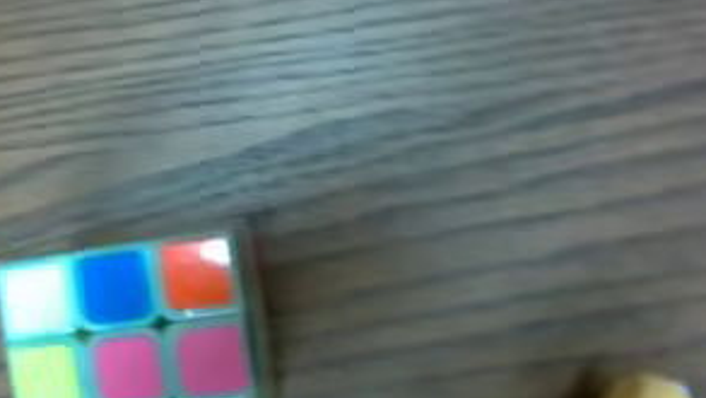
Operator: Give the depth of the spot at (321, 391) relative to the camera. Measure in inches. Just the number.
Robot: 9.0
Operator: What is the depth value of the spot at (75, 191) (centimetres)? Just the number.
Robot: 22.4
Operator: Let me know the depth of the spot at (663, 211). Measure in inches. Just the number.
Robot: 9.1
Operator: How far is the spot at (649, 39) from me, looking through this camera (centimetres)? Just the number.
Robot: 23.1
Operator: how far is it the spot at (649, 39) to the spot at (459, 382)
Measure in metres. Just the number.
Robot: 0.107
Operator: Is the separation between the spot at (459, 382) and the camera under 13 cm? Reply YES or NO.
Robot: NO
